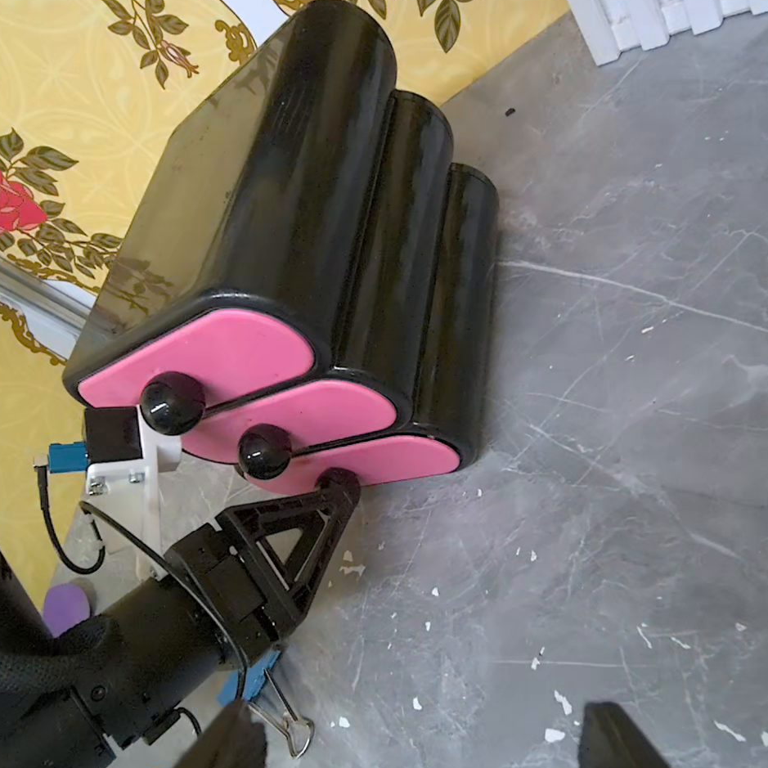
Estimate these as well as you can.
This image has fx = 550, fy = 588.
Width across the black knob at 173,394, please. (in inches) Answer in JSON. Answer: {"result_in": 1.2}
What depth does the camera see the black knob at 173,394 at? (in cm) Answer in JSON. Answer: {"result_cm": 27.5}
